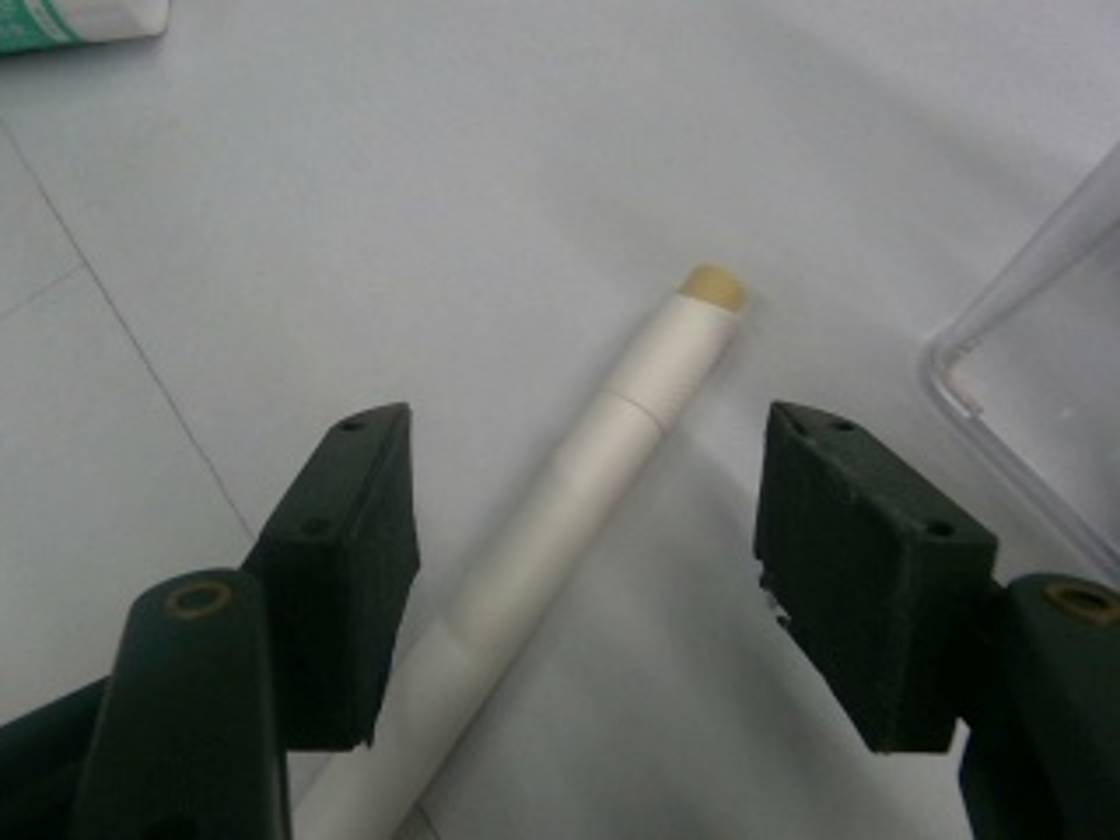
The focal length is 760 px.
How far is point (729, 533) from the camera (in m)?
0.117
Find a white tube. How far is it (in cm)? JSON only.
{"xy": [365, 796], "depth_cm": 9.9}
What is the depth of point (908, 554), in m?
0.069
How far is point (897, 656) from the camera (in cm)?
7.1
